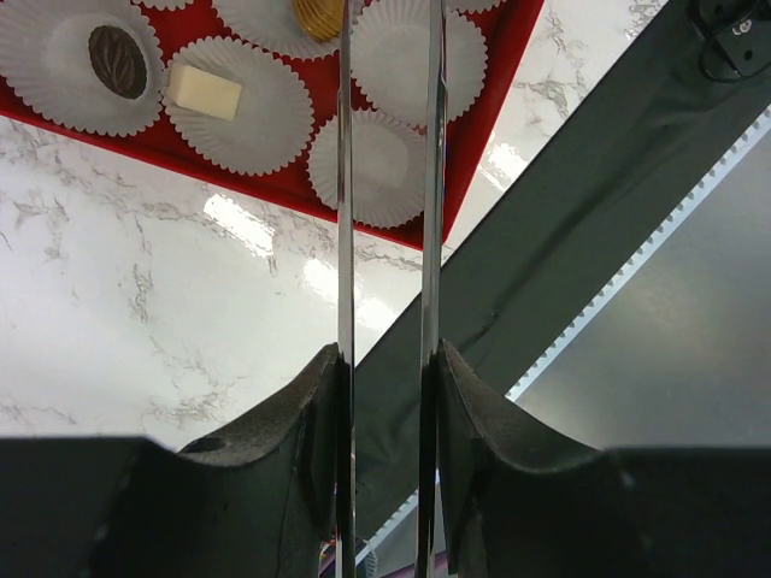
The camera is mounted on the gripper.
Measured against the claw, the cream cube near (199, 90) lies left.
From the end effector fingertips to the dark chocolate near (118, 66) it is 22 cm.
From the lens, the red box near (507, 24) is about 26 cm away.
Only counting the approach direction, the cream cube near (199, 90) is forward of the fingertip plane by 16 cm.
